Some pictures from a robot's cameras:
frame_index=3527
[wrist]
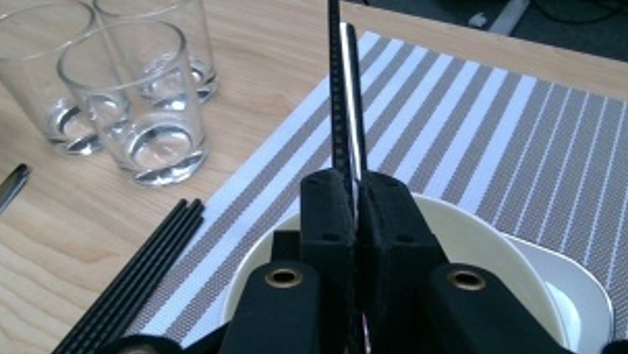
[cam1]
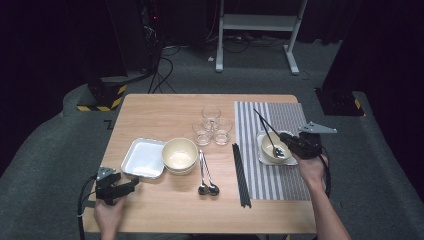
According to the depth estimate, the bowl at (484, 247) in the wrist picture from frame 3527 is 18.2 centimeters from the camera.
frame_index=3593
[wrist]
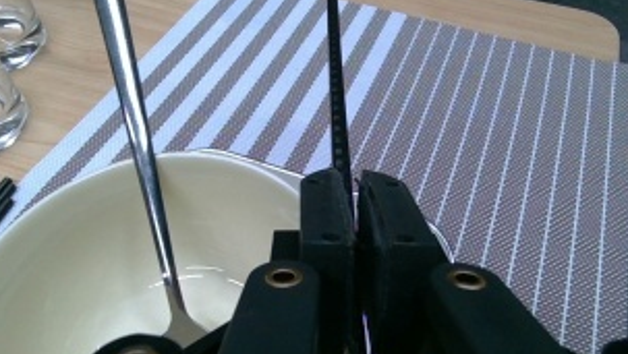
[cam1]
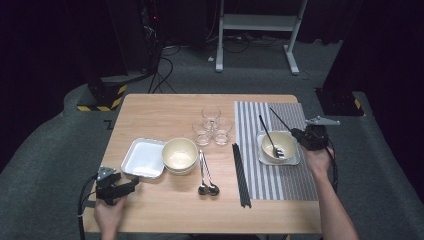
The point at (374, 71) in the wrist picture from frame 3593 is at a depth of 29.3 centimeters.
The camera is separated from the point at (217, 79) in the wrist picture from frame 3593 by 28.9 centimeters.
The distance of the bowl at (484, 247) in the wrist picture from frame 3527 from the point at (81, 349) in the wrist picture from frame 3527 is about 20.1 centimeters.
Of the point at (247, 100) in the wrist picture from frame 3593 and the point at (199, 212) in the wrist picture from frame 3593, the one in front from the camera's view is the point at (199, 212) in the wrist picture from frame 3593.
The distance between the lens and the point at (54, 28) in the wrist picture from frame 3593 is 32.7 centimeters.
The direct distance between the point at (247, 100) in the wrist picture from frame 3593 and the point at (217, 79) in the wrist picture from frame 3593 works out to 2.9 centimeters.
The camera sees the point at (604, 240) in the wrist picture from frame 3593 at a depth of 21.7 centimeters.
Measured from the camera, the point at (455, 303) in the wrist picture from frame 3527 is 6.5 centimeters away.
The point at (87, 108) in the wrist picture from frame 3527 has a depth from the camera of 25.5 centimeters.
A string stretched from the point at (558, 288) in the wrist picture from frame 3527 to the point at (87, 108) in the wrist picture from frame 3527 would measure 27.3 centimeters.
